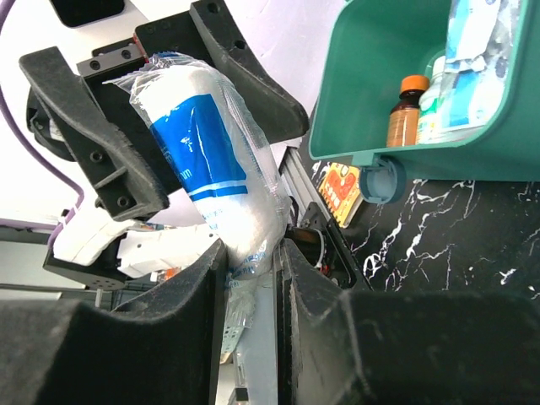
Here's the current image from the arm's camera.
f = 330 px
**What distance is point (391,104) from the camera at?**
0.375 meters.

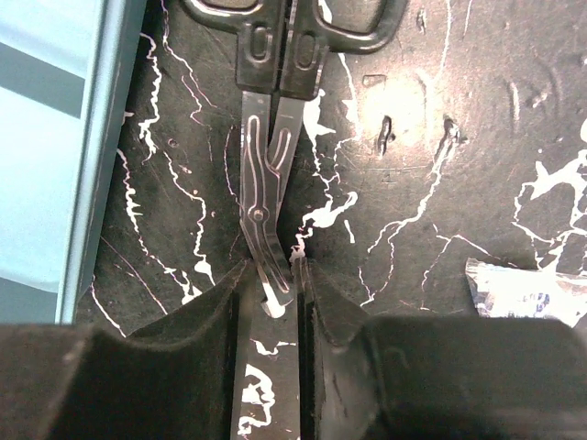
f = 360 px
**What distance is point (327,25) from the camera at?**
0.101 meters.

